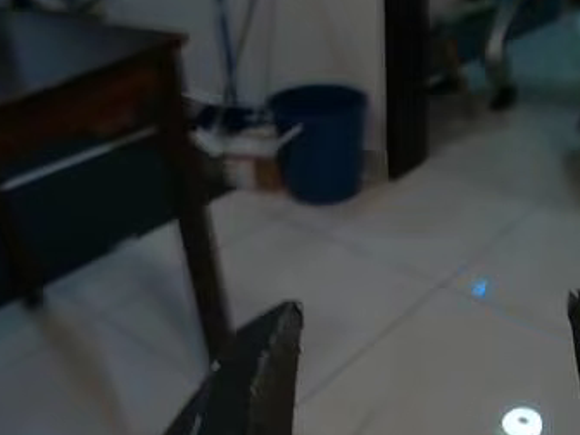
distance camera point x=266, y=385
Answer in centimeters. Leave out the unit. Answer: 9.2
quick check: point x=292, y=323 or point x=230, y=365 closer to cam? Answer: point x=230, y=365
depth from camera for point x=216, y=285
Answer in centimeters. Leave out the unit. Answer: 110.6
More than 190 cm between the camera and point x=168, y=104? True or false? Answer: False
